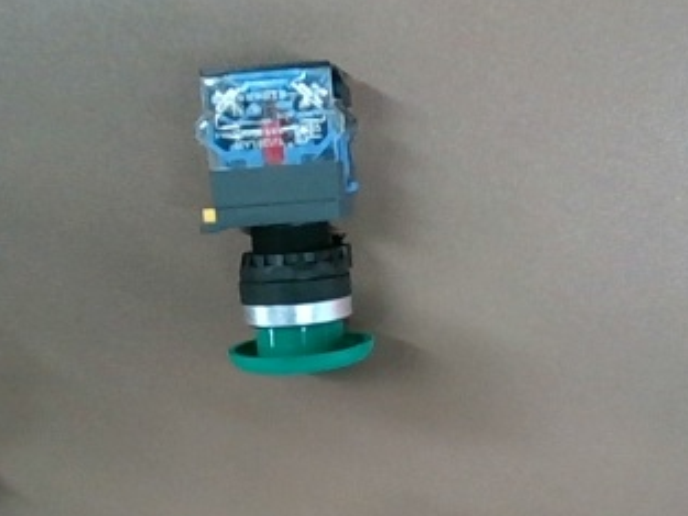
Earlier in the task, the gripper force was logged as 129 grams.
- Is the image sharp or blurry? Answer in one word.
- Blurry
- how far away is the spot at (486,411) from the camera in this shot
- 247 millimeters
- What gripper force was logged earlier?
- The gripper force was logged as 129 grams.
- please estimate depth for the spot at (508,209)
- 236 millimeters
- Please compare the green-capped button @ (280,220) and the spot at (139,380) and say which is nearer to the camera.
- The green-capped button @ (280,220)
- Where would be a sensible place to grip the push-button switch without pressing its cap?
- By the sides of its body
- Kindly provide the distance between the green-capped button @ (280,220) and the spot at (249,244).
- 34 millimeters
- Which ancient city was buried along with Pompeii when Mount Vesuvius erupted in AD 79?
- Herculaneum was also buried by the eruption of Mount Vesuvius in AD 79.
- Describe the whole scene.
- A push-button switch with a wide green mushroom-shaped cap lies on a plain grey-brown surface. It has a silver ring and a black collar behind the cap, and a black and blue block with a clear cover at the other end. The surface around it is mostly empty.
